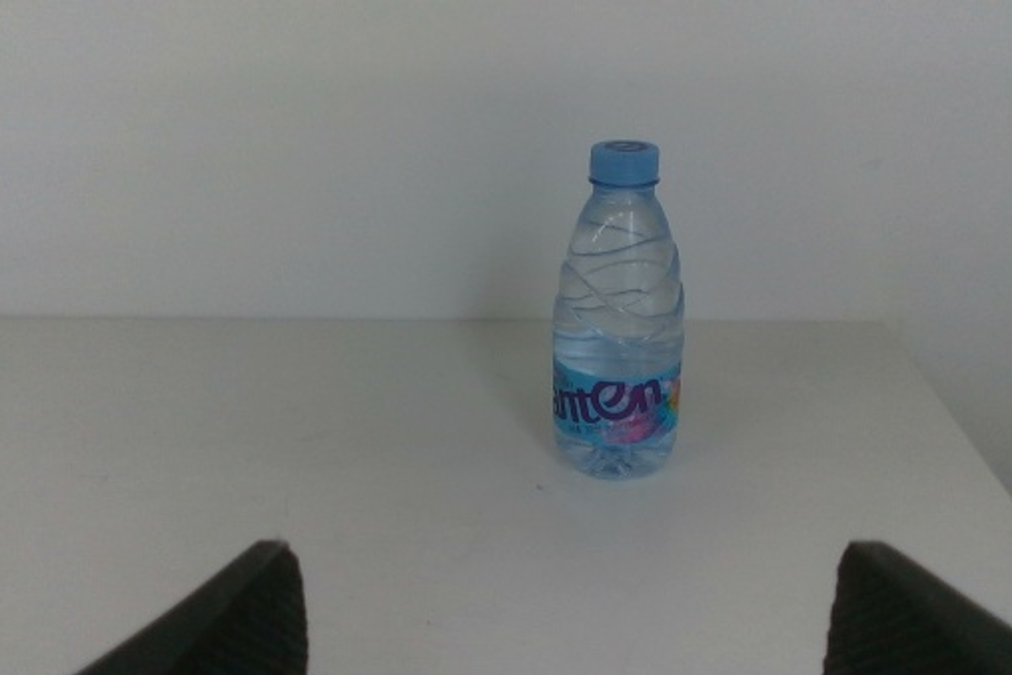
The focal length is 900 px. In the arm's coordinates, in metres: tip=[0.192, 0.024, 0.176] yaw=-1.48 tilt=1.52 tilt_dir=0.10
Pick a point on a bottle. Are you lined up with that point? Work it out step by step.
Bottle: at (617, 302)
Going straight down, the gripper lands: below the picture
Gap right in the picture ≈ 0.035 m
Gap up in the picture ≈ 0.304 m
Picture right, in the arm's axes = (cos(yaw), sin(yaw)) = (cos(-1.48), sin(-1.48)) = (0.091, -0.996)
Picture up, in the arm's axes = (-sin(yaw), cos(yaw)) = (0.996, 0.091)
Move = gap right * picture right + gap up * picture up = 0.035 * (0.091, -0.996) + 0.304 * (0.996, 0.091) = (0.306, -0.007) m
Goal = tip + move = (0.192, 0.024) + (0.306, -0.007) = (0.498, 0.017) m
Length of the move = sqrt(0.306^2 + (-0.007)^2) = 0.306 m
Lined up (within 0.02 m)? 0.306 >= 0.02, so no
